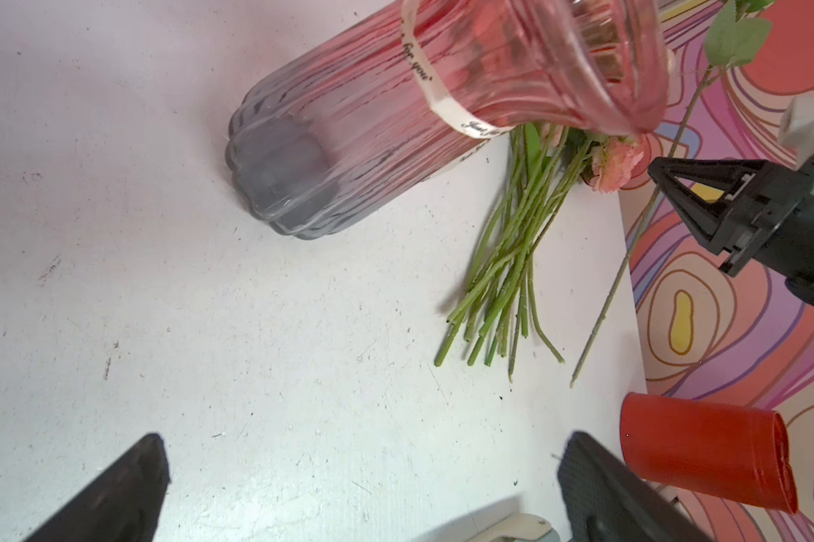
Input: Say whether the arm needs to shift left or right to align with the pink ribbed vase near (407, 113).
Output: Right.
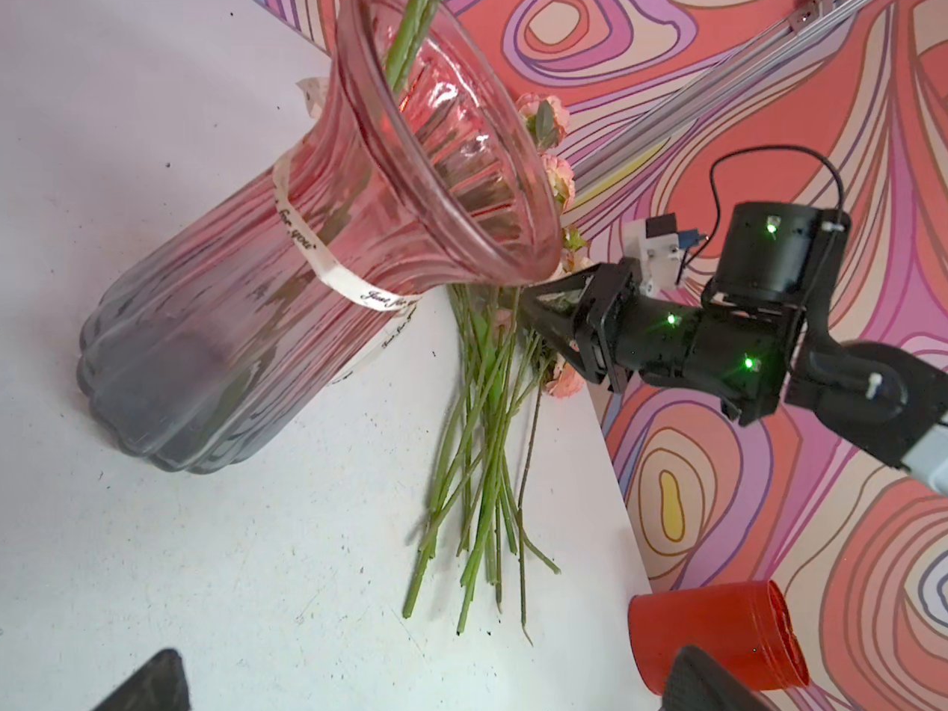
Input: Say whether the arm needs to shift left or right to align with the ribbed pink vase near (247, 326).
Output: Left.
